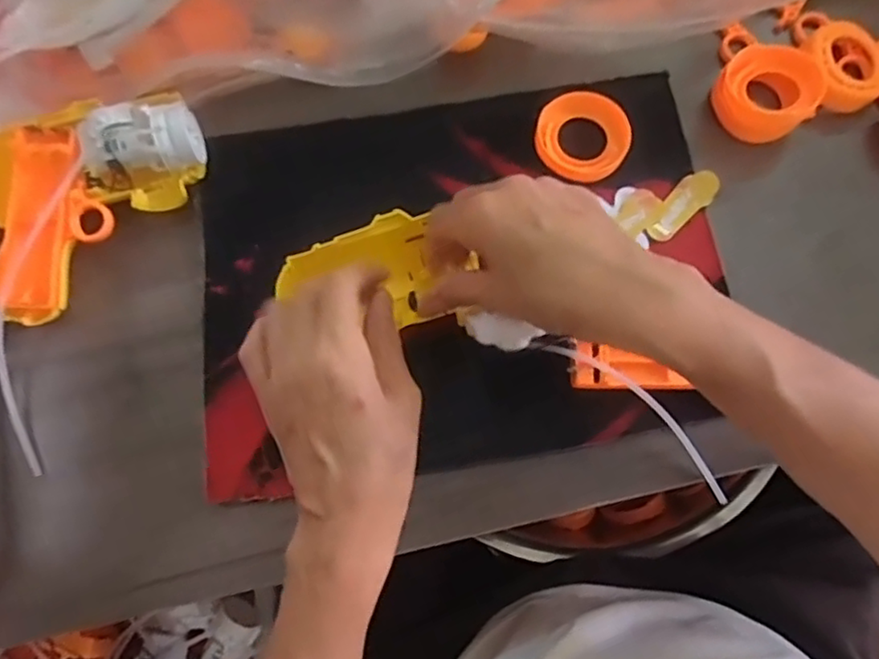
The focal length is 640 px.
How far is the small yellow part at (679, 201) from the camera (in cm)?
39.5
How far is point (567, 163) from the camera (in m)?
0.396
